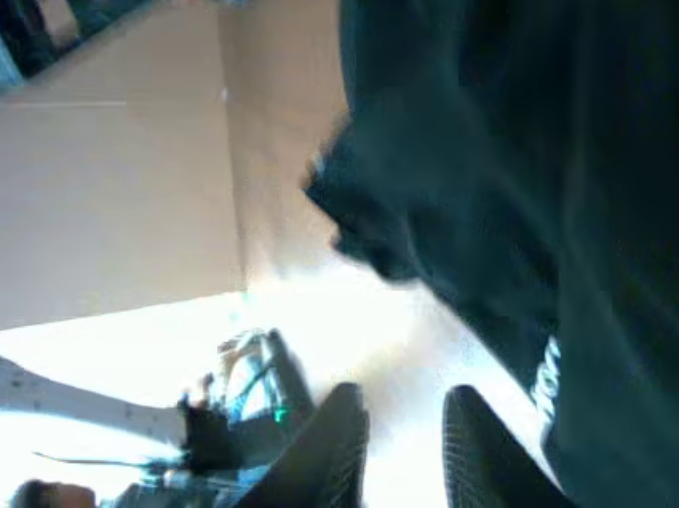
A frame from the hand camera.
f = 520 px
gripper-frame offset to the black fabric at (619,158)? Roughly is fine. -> right by 4 centimetres, up by 4 centimetres, forward by 3 centimetres
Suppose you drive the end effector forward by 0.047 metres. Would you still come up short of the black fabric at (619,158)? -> no
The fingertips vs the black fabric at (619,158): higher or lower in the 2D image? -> lower
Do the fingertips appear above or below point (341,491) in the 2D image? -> above
